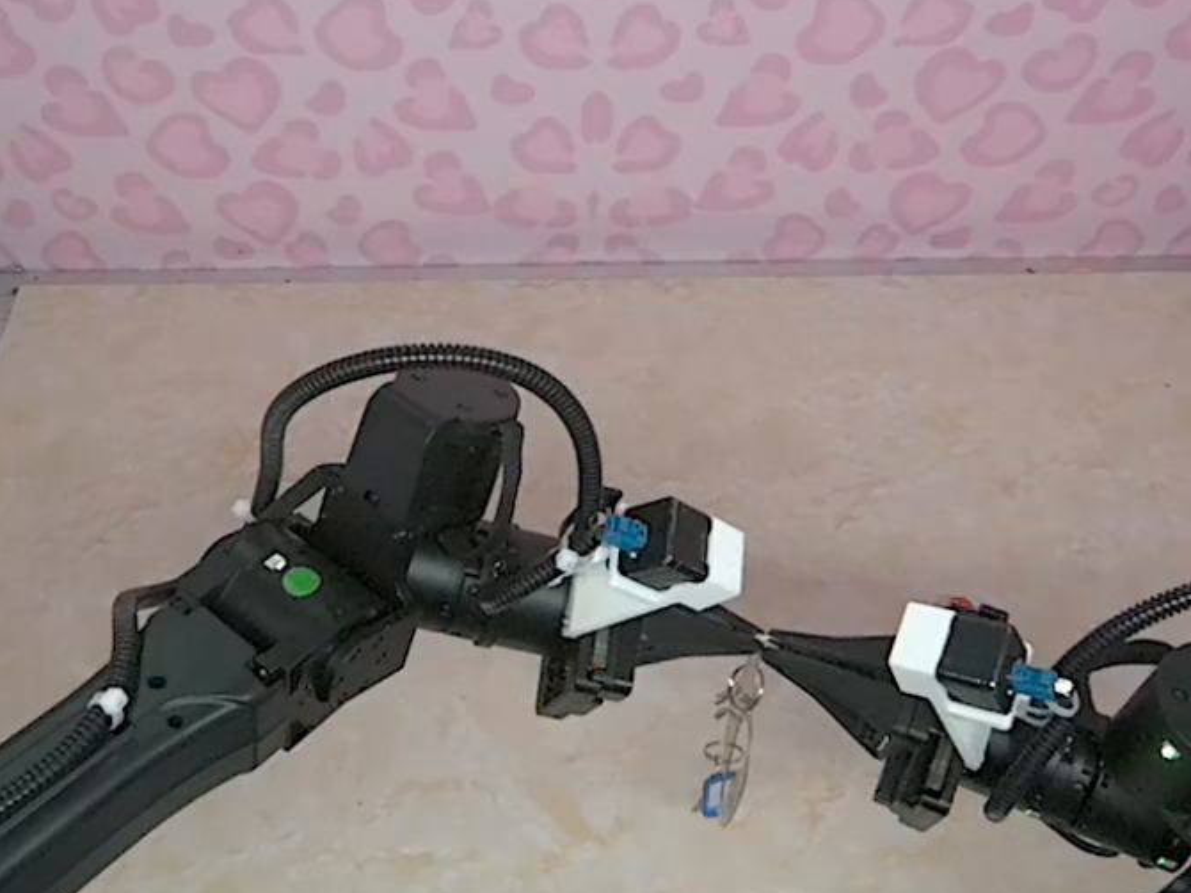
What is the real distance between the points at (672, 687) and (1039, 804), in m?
0.178
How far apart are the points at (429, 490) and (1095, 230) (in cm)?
89.7
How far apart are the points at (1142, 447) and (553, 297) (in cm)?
51.5
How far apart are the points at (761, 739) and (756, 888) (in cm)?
10.5
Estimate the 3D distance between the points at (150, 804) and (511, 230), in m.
0.798
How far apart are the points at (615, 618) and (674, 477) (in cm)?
51.3
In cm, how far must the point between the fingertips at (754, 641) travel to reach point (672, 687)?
5.1
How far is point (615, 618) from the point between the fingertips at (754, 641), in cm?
10.5
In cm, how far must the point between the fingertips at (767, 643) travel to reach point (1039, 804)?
14.2
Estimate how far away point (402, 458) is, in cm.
55.7
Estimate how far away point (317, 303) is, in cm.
121.3
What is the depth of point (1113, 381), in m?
1.148
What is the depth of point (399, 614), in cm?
56.1
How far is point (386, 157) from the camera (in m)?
1.157
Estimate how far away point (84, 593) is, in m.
1.020
